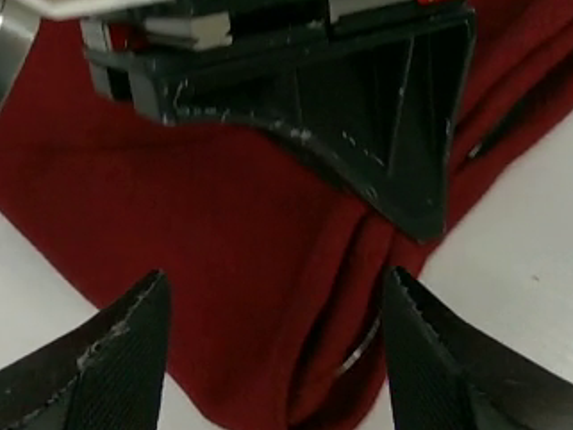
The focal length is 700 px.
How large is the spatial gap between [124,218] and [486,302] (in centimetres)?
14.7

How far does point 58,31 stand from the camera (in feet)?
1.109

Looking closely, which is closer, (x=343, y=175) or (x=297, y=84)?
(x=297, y=84)

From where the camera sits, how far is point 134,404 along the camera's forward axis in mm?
115

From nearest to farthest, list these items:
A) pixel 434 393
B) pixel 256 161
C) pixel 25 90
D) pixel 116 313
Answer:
pixel 434 393 < pixel 116 313 < pixel 256 161 < pixel 25 90

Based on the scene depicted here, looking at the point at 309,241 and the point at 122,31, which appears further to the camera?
the point at 309,241

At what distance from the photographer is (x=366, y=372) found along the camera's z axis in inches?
9.51

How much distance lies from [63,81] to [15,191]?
0.187 ft

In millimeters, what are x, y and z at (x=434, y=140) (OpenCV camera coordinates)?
(47, -24, 224)

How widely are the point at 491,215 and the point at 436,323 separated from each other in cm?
15.3

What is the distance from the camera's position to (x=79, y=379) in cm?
9.1

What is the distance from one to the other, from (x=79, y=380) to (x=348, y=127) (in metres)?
0.132

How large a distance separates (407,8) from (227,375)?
0.463 ft

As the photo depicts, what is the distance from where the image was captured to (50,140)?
317 millimetres

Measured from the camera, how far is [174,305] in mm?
270

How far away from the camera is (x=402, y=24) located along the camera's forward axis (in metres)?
0.190

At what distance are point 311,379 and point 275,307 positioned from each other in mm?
31

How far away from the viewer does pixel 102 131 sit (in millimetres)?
311

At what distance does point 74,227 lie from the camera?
297mm

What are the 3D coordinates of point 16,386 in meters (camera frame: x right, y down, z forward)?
(-0.034, 0.022, 0.088)

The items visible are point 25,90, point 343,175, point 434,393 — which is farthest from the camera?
point 25,90

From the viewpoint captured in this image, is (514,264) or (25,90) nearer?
(514,264)

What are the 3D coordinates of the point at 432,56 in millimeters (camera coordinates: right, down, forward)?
(44, -48, 210)
